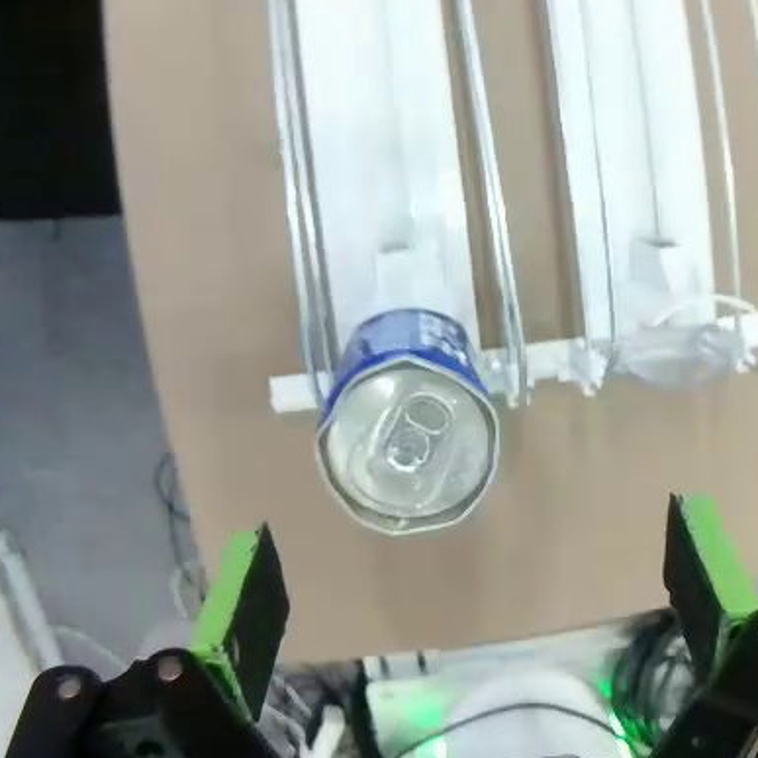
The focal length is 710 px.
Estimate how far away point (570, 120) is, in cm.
31.1
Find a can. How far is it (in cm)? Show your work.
Pixel: (408, 427)
Endpoints: (322, 422), (496, 422)
Apparent size = 496 - 322 = 174 px
Actual size ≈ 4.8 cm
Distance = focal length × actual size / apparent size = 710 × 4.8 / 174 = 19.6 cm
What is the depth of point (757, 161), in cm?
32.5
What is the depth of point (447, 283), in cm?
31.7
